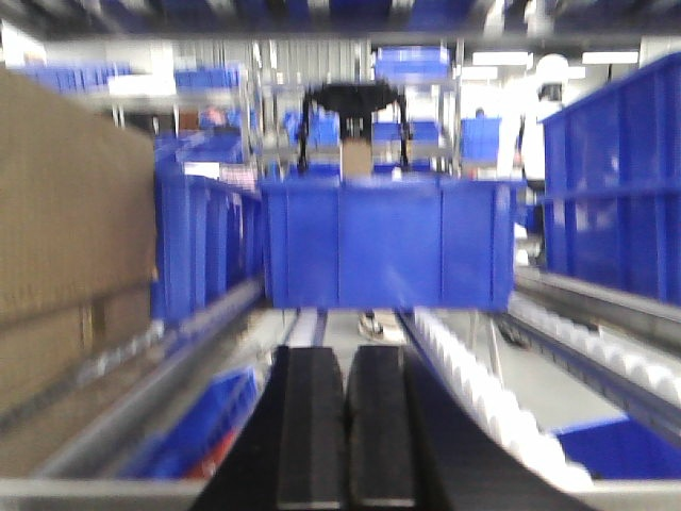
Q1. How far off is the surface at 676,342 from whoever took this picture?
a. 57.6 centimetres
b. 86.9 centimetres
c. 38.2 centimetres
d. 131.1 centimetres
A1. a.

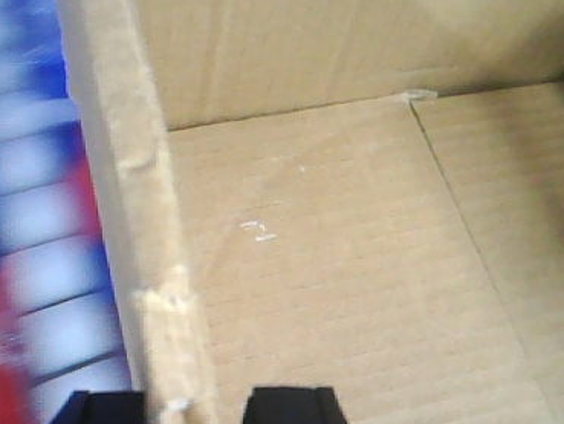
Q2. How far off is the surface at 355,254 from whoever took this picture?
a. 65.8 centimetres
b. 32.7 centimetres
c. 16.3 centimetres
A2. b.

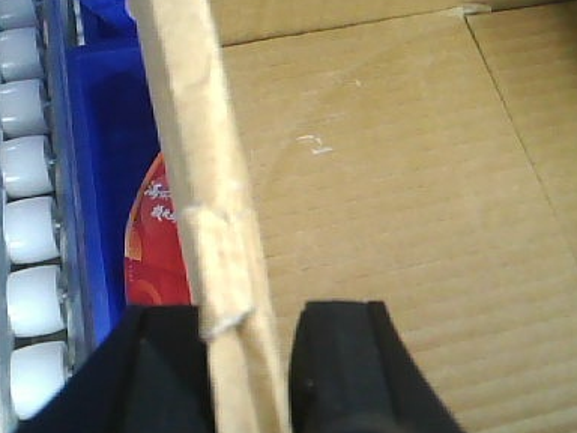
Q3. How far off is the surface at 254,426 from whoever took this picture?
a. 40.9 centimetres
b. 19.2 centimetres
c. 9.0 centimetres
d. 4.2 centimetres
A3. c.

